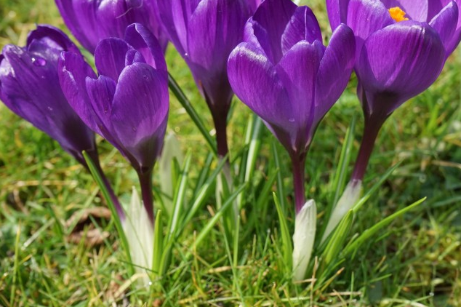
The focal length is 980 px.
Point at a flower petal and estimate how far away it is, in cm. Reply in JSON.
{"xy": [301, 87], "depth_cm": 36.8}
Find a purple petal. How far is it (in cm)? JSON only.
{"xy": [141, 111], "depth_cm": 37.2}
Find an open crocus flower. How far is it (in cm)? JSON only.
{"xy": [392, 41], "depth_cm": 36.1}
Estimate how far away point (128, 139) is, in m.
0.381
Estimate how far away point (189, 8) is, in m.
0.388
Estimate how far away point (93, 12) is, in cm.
40.7
